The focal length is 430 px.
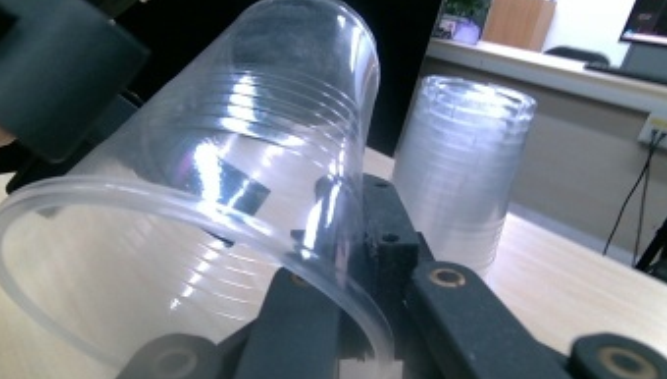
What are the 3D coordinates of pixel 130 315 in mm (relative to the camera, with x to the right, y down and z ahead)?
(-60, 37, 123)

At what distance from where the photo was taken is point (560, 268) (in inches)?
16.93

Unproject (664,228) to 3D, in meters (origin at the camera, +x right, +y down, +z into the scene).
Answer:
(0.743, 0.088, 0.991)

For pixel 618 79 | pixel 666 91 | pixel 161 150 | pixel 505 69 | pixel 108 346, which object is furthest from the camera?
pixel 505 69

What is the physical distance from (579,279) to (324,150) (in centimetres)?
40.9

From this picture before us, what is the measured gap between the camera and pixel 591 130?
4.497 ft

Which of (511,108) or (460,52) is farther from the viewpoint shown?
(460,52)

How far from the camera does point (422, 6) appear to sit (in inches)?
53.16

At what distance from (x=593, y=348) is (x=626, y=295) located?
0.425 meters

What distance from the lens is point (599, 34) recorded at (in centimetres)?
288.5

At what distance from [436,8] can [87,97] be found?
147.7 centimetres

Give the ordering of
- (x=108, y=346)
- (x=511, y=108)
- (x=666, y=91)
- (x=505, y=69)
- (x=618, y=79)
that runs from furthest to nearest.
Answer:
(x=505, y=69), (x=618, y=79), (x=666, y=91), (x=511, y=108), (x=108, y=346)

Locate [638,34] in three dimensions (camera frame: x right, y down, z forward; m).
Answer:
(1.075, -0.548, 1.537)

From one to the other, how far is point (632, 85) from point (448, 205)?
55.24 inches

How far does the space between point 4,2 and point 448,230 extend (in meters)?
0.168

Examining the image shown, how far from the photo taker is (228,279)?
0.150 metres

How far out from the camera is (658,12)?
1484 millimetres

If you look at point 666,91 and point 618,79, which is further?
point 618,79

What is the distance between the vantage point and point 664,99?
1.219 metres

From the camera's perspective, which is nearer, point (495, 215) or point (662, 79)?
point (495, 215)

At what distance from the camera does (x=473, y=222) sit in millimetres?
191

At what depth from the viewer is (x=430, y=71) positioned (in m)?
1.842
